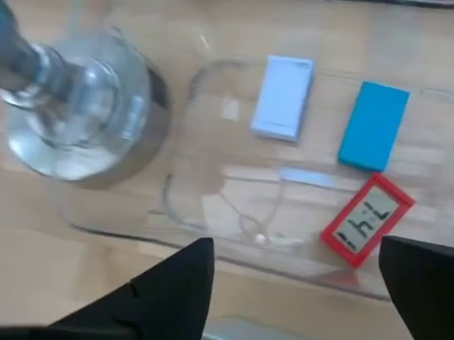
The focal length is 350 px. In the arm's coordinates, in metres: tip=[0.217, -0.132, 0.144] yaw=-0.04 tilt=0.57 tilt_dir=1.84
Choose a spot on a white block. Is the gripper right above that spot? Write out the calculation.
White block: pixel (283, 97)
Going straight down, the gripper lands at: (322, 256)
Gap right in the picture ≈ -0.027 m
Gap up in the picture ≈ 0.118 m
Picture right, in the arm's axes = (cos(yaw), sin(yaw)) = (cos(-0.04), sin(-0.04)) = (0.999, -0.040)
Picture up, in the arm's axes = (-sin(yaw), cos(yaw)) = (0.040, 0.999)
Move = gap right × picture right + gap up × picture up = -0.027 × (0.999, -0.040) + 0.118 × (0.040, 0.999) = (-0.022, 0.119) m
Goal = tip + move = (0.217, -0.132) + (-0.022, 0.119) = (0.195, -0.013) m
Length of the move = √((-0.022)² + 0.119²) = 0.121 m
Lined up (within 0.02 m)? 0.121 ≥ 0.02, so no
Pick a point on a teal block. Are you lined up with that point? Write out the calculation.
Teal block: pixel (375, 126)
Going straight down, the gripper lands at: (322, 256)
Gap right in the picture ≈ 0.040 m
Gap up in the picture ≈ 0.092 m
Picture right, in the arm's axes = (cos(yaw), sin(yaw)) = (cos(-0.04), sin(-0.04)) = (0.999, -0.040)
Picture up, in the arm's axes = (-sin(yaw), cos(yaw)) = (0.040, 0.999)
Move = gap right × picture right + gap up × picture up = 0.040 × (0.999, -0.040) + 0.092 × (0.040, 0.999) = (0.044, 0.090) m
Goal = tip + move = (0.217, -0.132) + (0.044, 0.090) = (0.261, -0.042) m
Length of the move = √(0.044² + 0.090²) = 0.100 m
Lined up (within 0.02 m)? 0.100 ≥ 0.02, so no
